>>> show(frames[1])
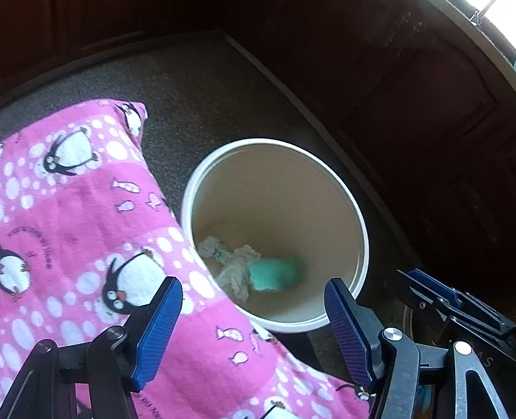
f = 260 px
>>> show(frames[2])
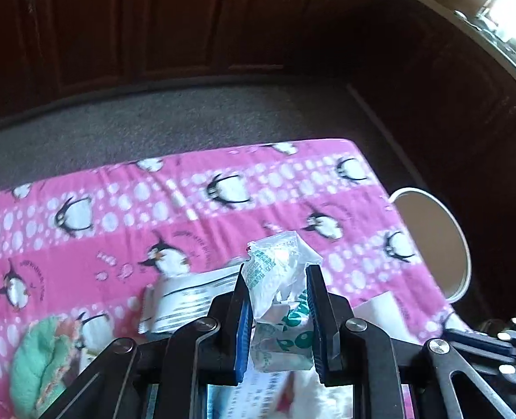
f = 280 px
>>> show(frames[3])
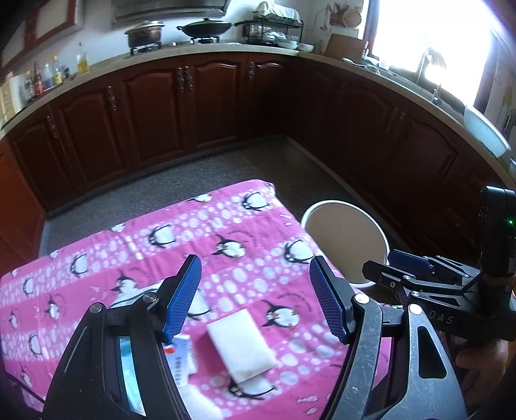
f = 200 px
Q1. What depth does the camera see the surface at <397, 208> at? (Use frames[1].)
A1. About 95 centimeters

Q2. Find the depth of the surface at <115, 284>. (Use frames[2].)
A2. About 25 centimeters

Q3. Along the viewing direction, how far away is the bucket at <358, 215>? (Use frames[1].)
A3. About 38 centimeters

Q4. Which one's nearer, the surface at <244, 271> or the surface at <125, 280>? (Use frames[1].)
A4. The surface at <125, 280>

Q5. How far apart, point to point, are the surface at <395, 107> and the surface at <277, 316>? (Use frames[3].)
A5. About 106 centimeters

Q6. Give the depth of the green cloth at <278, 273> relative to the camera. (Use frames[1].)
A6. About 53 centimeters

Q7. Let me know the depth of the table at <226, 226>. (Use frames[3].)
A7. About 36 centimeters

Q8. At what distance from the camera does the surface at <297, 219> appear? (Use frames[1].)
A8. About 49 centimeters

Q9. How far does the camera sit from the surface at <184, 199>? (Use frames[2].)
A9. About 32 centimeters

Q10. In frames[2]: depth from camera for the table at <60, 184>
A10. About 28 centimeters

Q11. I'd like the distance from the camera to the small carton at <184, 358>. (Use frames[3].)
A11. About 18 centimeters

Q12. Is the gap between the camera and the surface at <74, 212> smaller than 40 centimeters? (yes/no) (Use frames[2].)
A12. Yes

